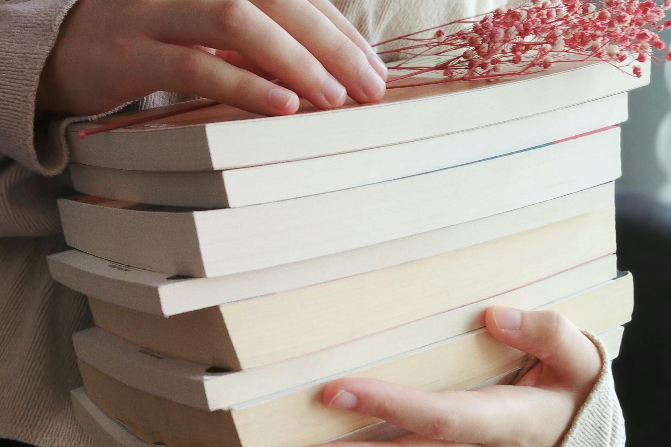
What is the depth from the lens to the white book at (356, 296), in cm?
41.4
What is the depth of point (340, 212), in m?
0.39
